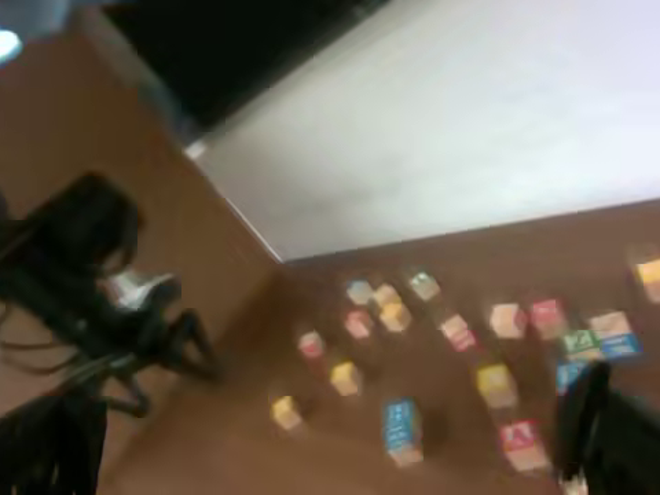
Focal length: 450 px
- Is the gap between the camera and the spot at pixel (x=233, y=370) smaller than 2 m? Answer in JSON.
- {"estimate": true}
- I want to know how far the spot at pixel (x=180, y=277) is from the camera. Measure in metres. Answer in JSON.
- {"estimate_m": 1.093}
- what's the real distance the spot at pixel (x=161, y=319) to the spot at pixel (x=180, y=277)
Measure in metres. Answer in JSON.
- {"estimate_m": 0.719}
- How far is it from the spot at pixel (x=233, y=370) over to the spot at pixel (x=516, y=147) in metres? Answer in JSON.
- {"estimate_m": 0.661}
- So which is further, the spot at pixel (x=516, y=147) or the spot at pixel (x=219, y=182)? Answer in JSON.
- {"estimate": "spot at pixel (x=219, y=182)"}
